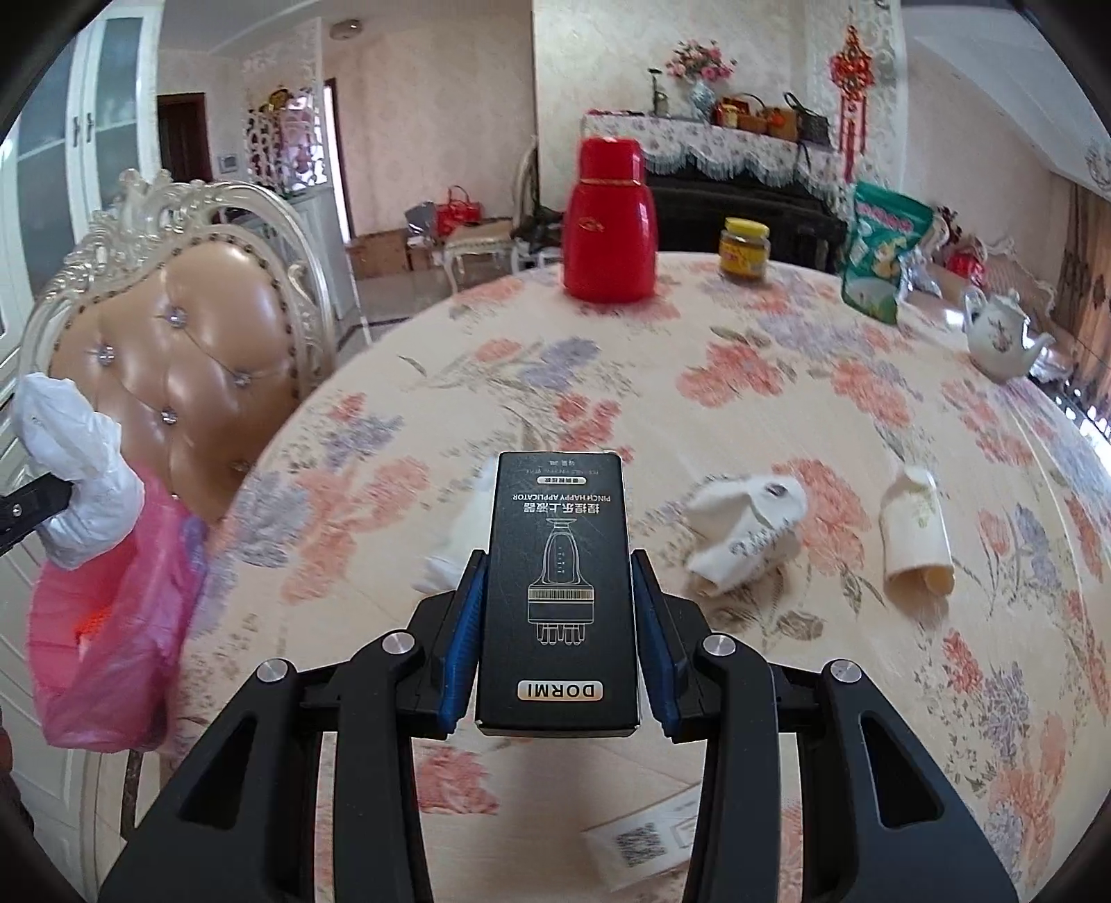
Suppose the paper cup moved straight down the image without any sideways drift. Would it end up in the left half of the frame?
=> no
If this photo were flipped left to right, which half would the paper cup appear in, right or left?
=> left
